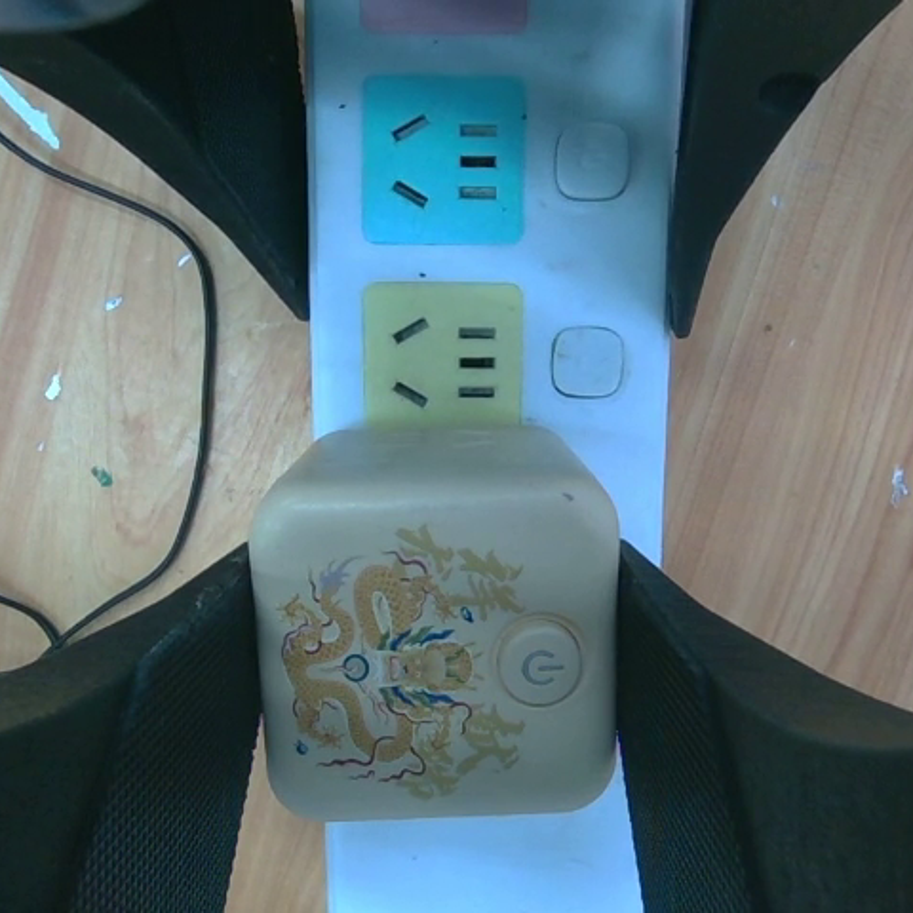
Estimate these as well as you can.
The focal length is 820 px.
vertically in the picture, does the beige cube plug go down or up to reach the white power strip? Up
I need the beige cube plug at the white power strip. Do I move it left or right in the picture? Right
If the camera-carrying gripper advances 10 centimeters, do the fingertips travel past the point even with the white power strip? Yep
